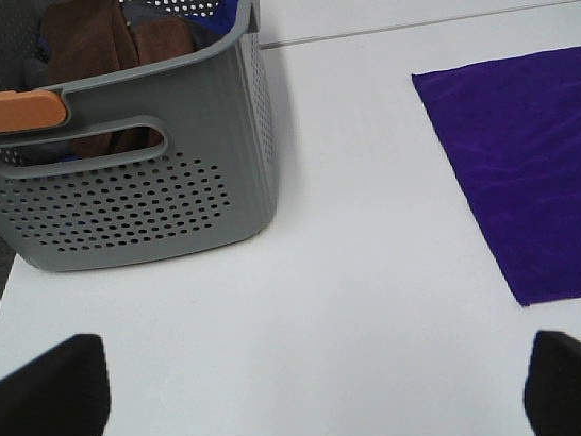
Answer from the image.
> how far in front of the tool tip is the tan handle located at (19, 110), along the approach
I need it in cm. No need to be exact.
22
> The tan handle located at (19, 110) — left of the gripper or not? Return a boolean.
true
